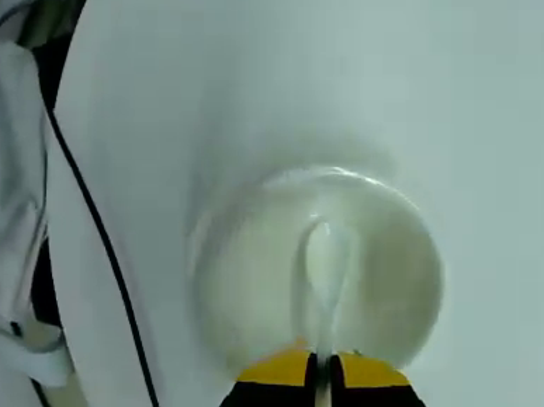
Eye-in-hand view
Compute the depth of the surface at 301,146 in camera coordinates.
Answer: 17.0cm from the camera.
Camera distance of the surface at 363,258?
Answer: Close to 16.4cm.
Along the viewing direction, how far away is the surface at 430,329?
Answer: It's about 17.4cm away.
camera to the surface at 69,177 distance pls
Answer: Roughly 17.6cm from the viewpoint.
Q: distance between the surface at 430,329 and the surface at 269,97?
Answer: Estimated: 19.0cm.
